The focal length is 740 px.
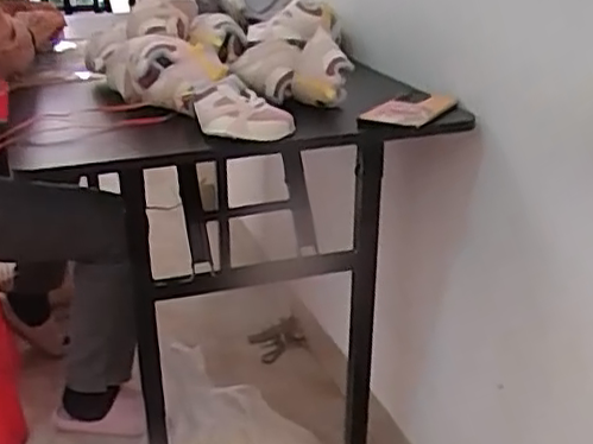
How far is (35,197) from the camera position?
136.5 centimetres

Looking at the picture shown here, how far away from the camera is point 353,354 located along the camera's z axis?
141.6 centimetres

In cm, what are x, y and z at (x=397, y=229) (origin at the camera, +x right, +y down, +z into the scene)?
(16.6, 1.3, 123.0)

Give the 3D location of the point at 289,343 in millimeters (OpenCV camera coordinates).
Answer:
(-18, 305, 1861)

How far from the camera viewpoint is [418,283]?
1.306m

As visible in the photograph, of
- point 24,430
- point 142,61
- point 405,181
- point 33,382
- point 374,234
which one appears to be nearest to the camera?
point 142,61

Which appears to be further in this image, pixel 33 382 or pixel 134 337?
pixel 33 382

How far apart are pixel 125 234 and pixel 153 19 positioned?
391 millimetres

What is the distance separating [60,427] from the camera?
1564mm

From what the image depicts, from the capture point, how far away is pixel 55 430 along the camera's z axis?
155.9cm

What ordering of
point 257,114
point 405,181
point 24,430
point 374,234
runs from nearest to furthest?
point 257,114, point 405,181, point 374,234, point 24,430

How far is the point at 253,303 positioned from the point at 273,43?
897mm

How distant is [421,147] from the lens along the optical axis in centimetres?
106.9

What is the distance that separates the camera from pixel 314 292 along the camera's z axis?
179.8 cm

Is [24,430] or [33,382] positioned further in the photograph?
[33,382]

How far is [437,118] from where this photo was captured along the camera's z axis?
1.011 m

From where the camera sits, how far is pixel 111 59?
1185 millimetres

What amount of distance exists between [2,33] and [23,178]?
11.52 inches

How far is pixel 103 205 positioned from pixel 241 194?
43.7 cm

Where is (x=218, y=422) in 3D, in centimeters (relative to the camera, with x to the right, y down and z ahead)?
(-14.9, 38.1, 140.8)

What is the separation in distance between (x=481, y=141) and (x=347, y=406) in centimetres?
66.4

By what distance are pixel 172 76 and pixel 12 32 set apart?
14.65 inches

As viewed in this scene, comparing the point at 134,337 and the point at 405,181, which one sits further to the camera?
the point at 134,337
